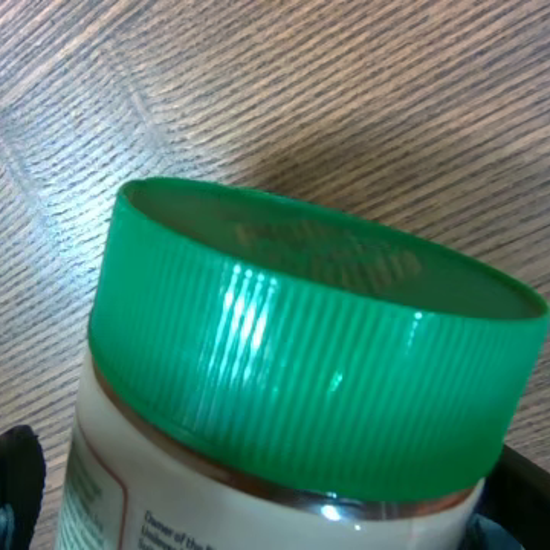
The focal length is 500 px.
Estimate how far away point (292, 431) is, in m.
0.055
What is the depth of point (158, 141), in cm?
11.7
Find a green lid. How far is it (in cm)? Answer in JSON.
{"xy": [317, 344], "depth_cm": 5.3}
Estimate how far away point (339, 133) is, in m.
0.108
